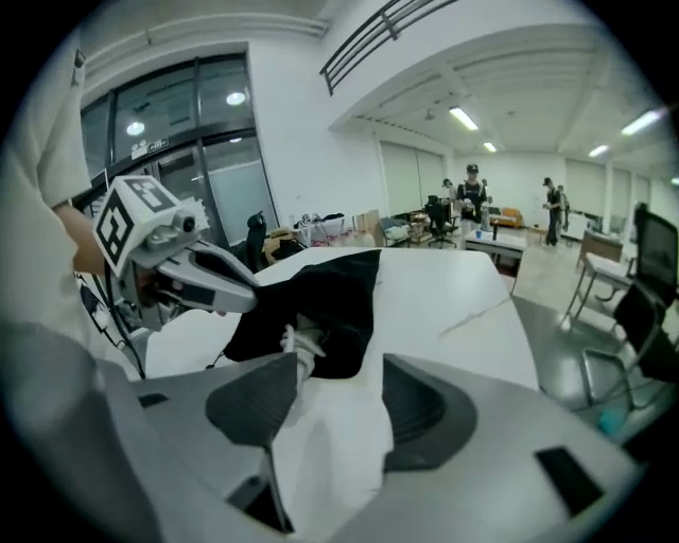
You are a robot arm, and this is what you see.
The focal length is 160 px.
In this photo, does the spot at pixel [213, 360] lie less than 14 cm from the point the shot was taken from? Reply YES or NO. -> NO
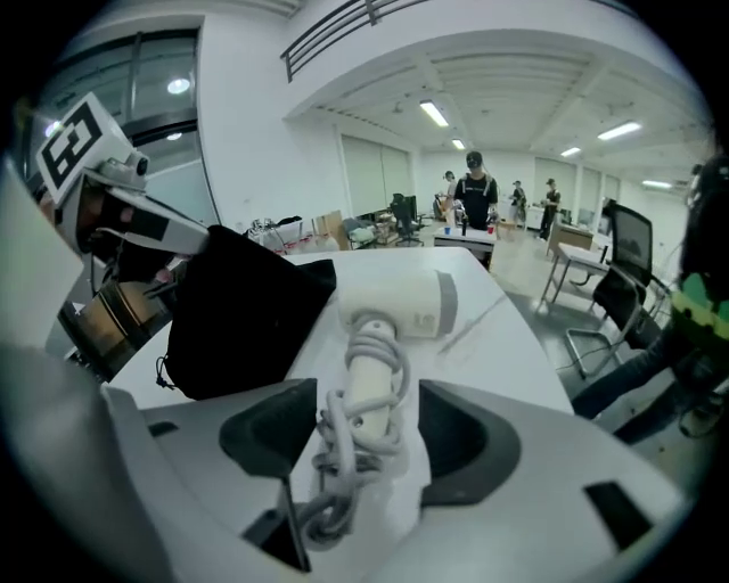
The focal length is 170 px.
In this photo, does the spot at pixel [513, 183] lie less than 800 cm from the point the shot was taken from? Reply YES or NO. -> YES
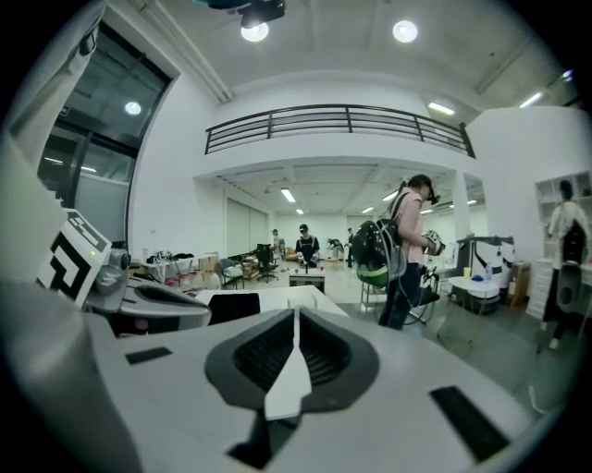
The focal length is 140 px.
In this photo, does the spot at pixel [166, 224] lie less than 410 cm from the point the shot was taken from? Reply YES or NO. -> YES
